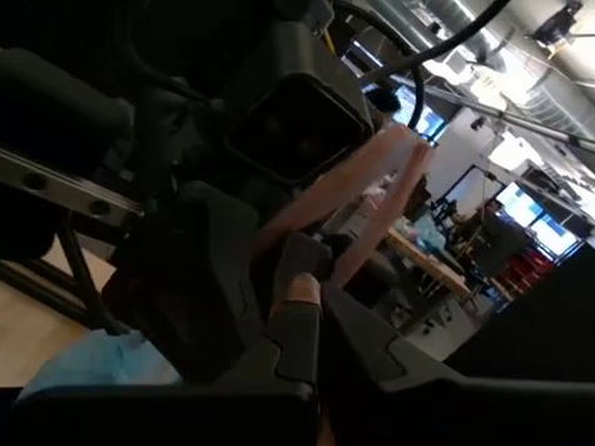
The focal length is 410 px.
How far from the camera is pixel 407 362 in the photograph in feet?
0.20

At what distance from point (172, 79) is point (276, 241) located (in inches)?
4.37

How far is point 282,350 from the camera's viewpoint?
0.07 m

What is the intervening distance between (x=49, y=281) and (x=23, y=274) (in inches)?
1.69

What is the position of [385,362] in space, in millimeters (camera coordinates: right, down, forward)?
(13, 21, 62)

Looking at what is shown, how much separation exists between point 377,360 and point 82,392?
43mm

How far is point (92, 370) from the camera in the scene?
0.528 ft

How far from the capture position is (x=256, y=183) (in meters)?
0.18

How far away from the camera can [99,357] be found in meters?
0.16

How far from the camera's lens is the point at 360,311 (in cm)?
8.1

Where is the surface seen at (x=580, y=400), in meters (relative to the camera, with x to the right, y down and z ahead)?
(0.024, 0.015, 0.036)

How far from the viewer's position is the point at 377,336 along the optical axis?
72 mm

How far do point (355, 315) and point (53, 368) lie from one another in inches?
5.86

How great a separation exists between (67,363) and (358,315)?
5.63 inches

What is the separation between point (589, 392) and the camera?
36mm

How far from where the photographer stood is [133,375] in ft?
0.52

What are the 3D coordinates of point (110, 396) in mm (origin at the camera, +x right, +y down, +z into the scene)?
(-17, 15, 35)
